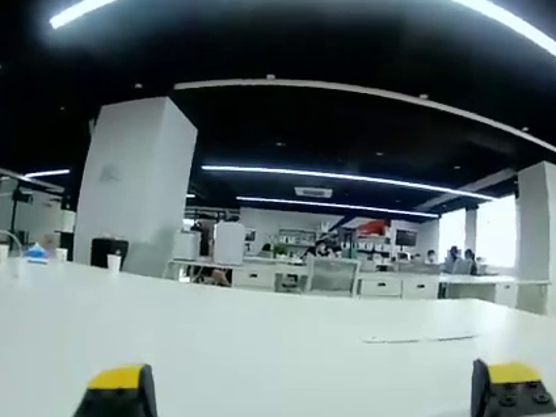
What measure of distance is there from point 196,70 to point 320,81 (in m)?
1.372

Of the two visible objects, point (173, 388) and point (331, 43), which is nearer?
point (173, 388)

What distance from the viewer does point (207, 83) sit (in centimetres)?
289.2

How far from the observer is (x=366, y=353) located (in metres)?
0.438

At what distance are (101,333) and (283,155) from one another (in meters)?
4.516

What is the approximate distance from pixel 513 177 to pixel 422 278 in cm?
340.2

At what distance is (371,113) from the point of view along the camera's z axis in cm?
320.5

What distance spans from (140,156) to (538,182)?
5636 millimetres

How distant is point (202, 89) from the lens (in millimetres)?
3077

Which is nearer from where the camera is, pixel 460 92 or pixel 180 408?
pixel 180 408

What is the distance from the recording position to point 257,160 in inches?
197.76

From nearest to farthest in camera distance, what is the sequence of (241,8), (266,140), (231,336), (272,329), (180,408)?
(180,408)
(231,336)
(272,329)
(241,8)
(266,140)

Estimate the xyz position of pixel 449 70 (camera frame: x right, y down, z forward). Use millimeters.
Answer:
(1632, -1447, 2116)

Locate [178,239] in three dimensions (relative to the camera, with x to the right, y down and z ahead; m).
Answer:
(-1.016, 0.293, 2.688)

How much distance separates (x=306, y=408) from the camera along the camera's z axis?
0.251 meters

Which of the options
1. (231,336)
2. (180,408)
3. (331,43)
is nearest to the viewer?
(180,408)

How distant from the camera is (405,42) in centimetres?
197.0

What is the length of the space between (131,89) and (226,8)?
1.780m

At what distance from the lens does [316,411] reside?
0.807ft

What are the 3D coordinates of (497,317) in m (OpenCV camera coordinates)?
(0.732, 0.352, 0.653)

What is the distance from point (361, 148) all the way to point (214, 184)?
2867 millimetres

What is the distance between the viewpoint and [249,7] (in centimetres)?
185.6

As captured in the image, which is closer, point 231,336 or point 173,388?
point 173,388
